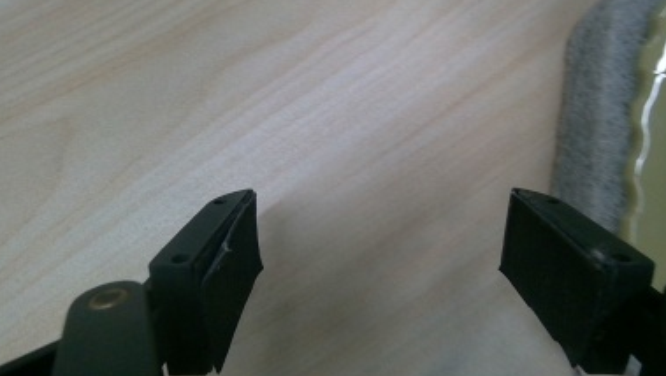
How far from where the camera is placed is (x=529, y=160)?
12.8 cm

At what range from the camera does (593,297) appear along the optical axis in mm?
66

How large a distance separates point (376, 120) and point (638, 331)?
0.087 metres

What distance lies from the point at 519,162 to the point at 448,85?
0.036 m

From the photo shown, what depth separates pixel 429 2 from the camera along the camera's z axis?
0.131 meters

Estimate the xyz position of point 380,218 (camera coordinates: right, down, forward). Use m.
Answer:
(0.015, 0.010, 0.123)

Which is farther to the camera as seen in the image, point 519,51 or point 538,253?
point 519,51

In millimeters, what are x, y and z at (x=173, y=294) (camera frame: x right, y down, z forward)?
(-28, 19, 67)

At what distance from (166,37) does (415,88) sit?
0.083 meters

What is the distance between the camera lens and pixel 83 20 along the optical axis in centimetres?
12.3

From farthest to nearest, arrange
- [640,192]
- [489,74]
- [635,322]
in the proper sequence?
[489,74] > [640,192] > [635,322]

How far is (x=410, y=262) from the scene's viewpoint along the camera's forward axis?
0.123 m

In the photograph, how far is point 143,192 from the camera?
120 mm

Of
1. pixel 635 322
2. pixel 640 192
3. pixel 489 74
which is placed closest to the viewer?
pixel 635 322

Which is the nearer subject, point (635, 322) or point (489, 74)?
point (635, 322)

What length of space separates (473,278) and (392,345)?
0.112ft

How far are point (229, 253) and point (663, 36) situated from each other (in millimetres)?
136

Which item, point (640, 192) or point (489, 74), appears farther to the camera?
point (489, 74)

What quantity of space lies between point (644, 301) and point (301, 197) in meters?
0.088

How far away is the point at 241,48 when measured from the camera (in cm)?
12.5

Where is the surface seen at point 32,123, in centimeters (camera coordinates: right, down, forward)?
(-9.3, -2.0, 12.0)

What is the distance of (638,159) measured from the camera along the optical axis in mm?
108

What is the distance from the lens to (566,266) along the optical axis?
0.239ft
